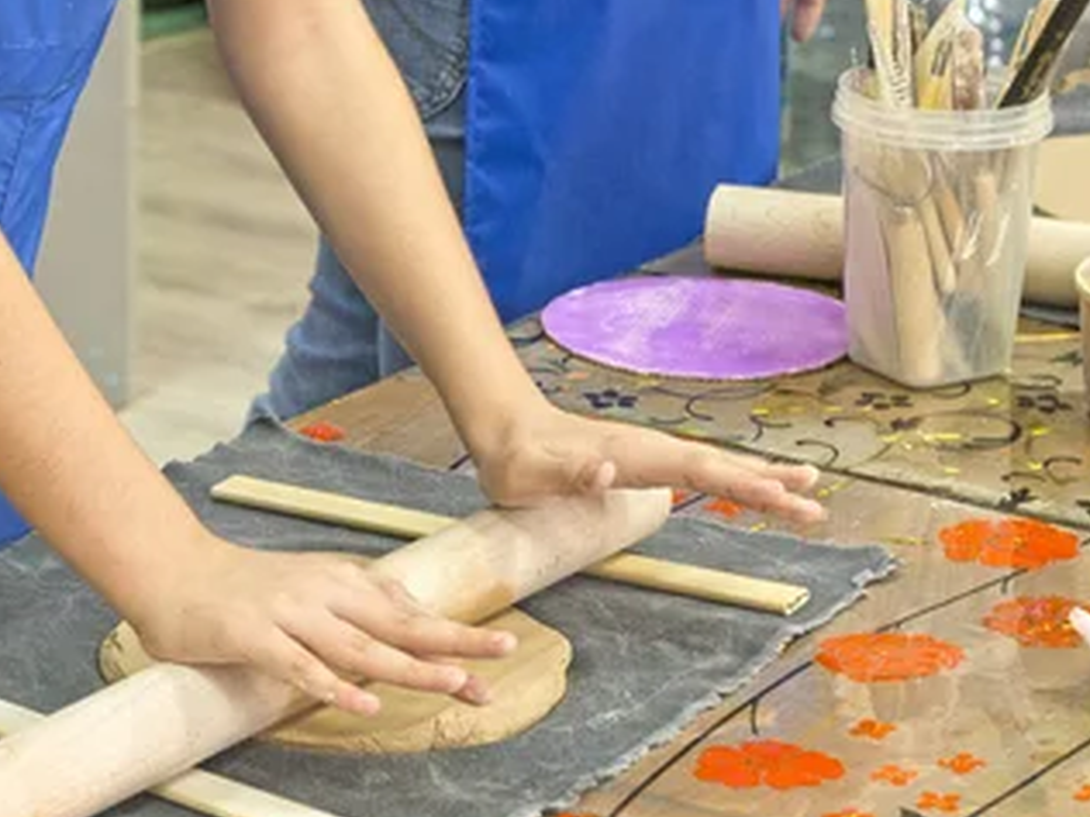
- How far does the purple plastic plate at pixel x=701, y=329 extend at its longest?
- Approximately 0.5 feet
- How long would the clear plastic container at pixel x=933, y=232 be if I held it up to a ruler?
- Approximately 0.5 feet
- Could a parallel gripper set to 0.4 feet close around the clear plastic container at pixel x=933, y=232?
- Yes
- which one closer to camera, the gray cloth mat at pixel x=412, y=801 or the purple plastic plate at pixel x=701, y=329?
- The gray cloth mat
